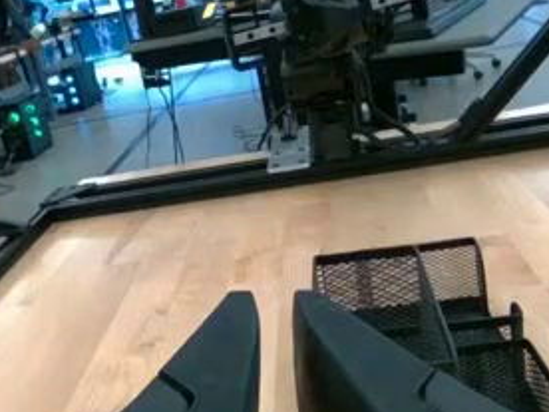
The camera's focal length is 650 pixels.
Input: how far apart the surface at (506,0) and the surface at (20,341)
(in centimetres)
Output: 132.4
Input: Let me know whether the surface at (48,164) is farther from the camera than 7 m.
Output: no
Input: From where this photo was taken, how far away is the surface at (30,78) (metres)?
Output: 4.857
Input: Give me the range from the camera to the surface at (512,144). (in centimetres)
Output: 74.0
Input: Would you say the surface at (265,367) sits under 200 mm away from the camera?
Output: no
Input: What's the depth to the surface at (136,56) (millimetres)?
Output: 1406
